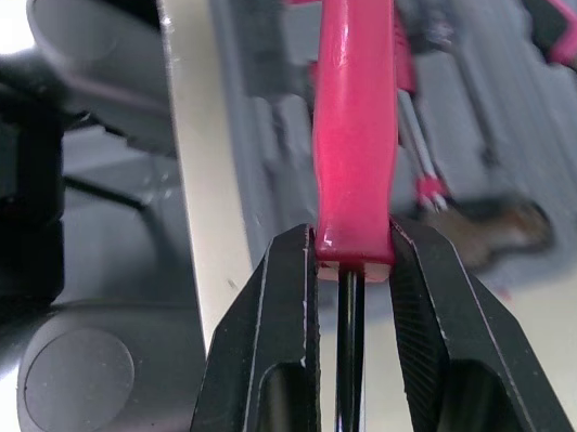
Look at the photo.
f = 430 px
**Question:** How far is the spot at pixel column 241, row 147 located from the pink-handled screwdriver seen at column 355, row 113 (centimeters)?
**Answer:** 8 cm

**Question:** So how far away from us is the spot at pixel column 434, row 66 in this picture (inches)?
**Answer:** 7 in

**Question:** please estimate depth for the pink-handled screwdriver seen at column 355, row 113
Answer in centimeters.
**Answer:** 10 cm

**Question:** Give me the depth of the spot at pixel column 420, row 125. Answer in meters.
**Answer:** 0.17 m

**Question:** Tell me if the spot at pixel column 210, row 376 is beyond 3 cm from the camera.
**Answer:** Yes

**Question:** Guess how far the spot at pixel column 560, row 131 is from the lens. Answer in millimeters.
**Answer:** 156 mm

